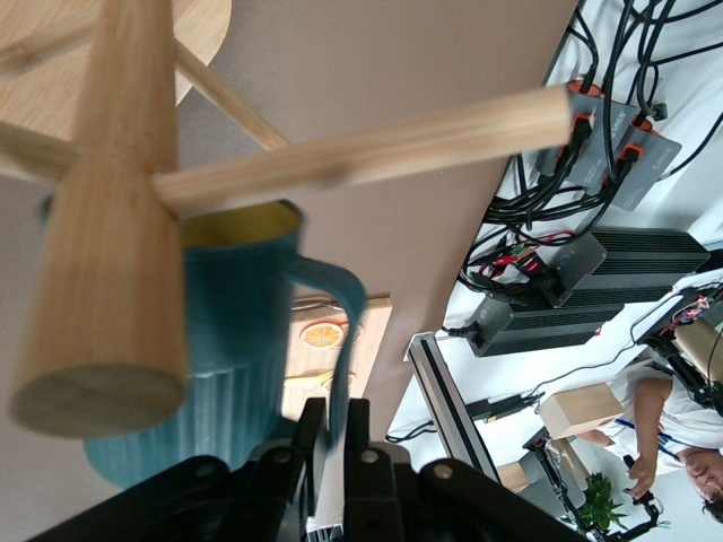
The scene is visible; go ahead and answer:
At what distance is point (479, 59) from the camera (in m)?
0.363

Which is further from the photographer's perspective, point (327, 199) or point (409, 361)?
point (409, 361)

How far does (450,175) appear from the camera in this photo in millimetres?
454

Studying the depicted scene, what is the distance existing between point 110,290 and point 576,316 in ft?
2.418

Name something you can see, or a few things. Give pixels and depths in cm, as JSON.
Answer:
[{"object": "peg", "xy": [373, 153], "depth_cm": 7.6}, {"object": "cup", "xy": [214, 373], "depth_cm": 12.1}]

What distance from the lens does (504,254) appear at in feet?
1.931

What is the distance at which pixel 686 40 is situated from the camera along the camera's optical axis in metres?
0.419

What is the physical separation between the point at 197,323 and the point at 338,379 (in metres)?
0.054

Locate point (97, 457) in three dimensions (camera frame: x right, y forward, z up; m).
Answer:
(-0.080, 0.129, -0.054)

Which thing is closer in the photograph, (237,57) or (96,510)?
(96,510)

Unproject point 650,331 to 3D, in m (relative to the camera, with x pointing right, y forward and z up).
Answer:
(0.676, 1.030, -0.132)

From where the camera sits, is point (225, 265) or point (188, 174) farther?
point (225, 265)

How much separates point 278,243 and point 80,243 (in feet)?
0.176

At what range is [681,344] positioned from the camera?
105.6 cm

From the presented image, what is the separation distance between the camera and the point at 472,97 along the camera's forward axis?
39.0 centimetres

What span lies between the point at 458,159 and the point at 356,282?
0.067 metres

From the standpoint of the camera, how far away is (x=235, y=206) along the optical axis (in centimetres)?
8.7

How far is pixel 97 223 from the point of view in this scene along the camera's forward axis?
0.245 ft
